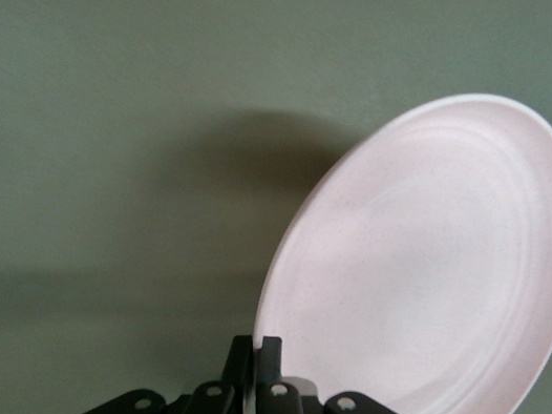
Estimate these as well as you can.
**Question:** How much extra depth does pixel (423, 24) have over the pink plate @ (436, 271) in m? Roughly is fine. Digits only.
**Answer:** 0.06

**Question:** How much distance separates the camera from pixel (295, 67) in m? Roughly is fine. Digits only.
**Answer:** 0.24

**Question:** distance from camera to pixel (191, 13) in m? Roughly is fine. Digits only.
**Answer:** 0.22

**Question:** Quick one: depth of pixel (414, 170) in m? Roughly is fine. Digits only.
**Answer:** 0.17

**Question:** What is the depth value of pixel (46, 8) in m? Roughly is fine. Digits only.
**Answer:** 0.20

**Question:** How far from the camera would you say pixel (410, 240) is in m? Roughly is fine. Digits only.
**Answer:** 0.19

